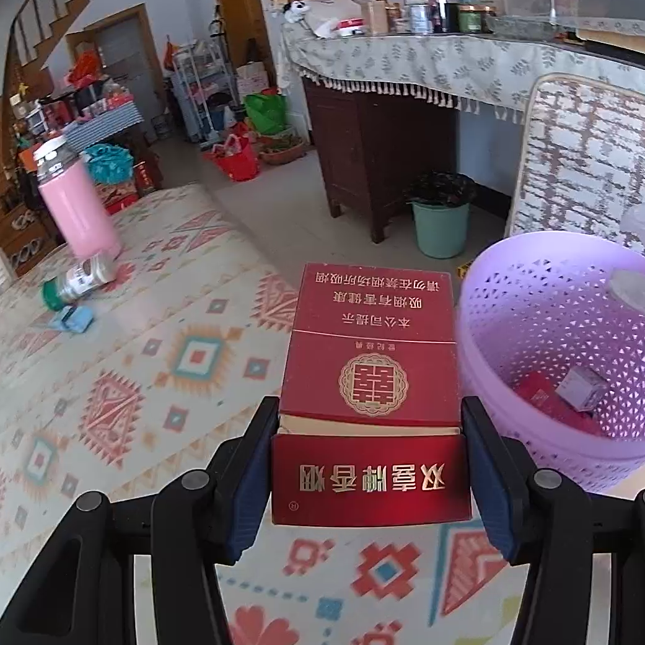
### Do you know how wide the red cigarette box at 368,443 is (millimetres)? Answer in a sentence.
The estimated width of the red cigarette box at 368,443 is 54 mm.

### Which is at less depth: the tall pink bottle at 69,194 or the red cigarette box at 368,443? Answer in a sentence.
In this photo, of the tall pink bottle at 69,194 and the red cigarette box at 368,443, the one closer to the camera is the red cigarette box.

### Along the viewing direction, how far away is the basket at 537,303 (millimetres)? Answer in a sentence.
The range from the camera to the basket at 537,303 is 355 mm.

